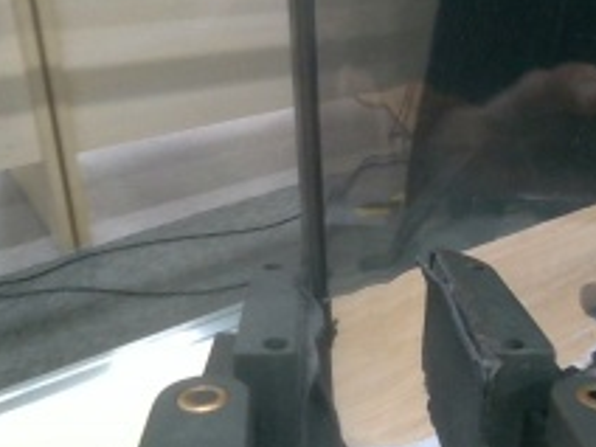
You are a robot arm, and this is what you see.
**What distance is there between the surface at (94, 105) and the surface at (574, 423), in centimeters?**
It comes to 130.8 centimeters.

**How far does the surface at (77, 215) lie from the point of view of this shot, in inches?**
Approximately 53.5 inches.

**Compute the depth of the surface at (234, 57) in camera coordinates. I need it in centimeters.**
Looks like 138.8 centimeters.

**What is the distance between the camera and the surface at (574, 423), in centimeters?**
About 6.4 centimeters from the camera.

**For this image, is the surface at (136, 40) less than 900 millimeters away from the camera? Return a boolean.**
false

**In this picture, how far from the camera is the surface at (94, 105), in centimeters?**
The depth is 126.7 centimeters.

